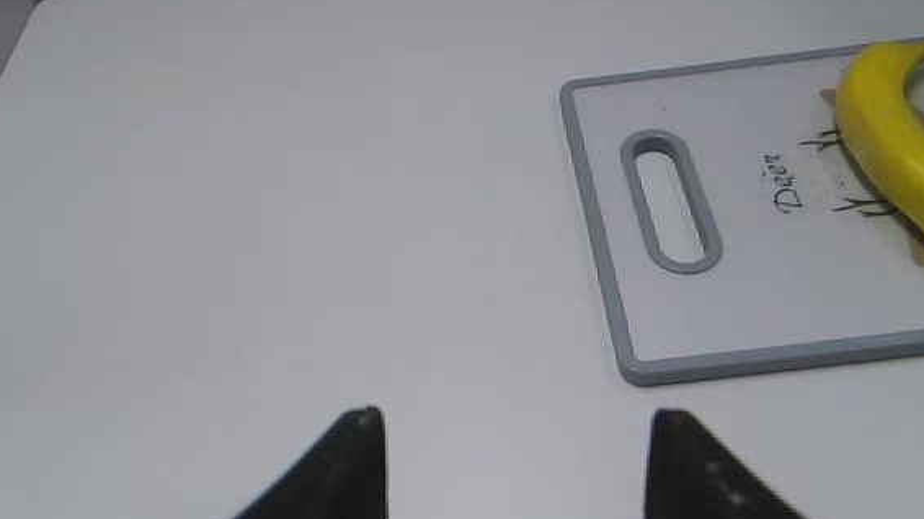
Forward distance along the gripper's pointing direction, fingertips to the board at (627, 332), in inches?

10.1 in.

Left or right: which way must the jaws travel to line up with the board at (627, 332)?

Right.

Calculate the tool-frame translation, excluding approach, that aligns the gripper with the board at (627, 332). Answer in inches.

2.3 in right; 4.0 in down.

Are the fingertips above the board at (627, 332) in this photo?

No.

